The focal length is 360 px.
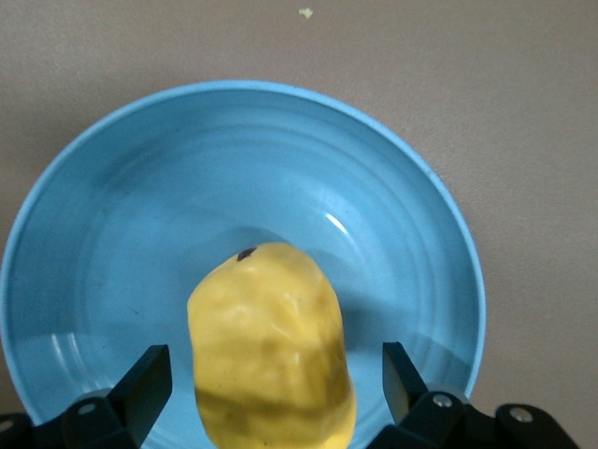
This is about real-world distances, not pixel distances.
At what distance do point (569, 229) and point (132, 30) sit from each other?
208 millimetres

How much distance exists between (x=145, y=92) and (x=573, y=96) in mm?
181

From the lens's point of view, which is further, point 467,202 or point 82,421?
point 467,202

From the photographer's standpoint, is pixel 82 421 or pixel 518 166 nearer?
pixel 82 421

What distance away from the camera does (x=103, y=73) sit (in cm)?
15.0

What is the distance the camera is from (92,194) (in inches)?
5.72

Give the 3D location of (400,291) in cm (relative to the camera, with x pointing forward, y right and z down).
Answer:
(15.9, 4.4, 2.9)

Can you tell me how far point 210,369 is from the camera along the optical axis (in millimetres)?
119

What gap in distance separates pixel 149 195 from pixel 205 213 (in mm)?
24

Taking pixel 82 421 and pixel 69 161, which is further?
pixel 69 161

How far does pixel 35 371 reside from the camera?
6.00 inches

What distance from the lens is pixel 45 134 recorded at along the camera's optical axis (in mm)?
154

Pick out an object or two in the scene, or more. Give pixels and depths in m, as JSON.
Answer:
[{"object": "potato", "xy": [271, 347], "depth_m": 0.115}, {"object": "plate", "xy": [112, 187], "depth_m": 0.148}]

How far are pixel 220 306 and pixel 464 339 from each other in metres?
0.102

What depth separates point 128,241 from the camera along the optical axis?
0.158 metres

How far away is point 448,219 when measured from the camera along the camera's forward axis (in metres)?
0.140

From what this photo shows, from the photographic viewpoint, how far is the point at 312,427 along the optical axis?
119 millimetres

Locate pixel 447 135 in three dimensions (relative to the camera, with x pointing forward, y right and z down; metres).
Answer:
(0.154, 0.062, -0.039)
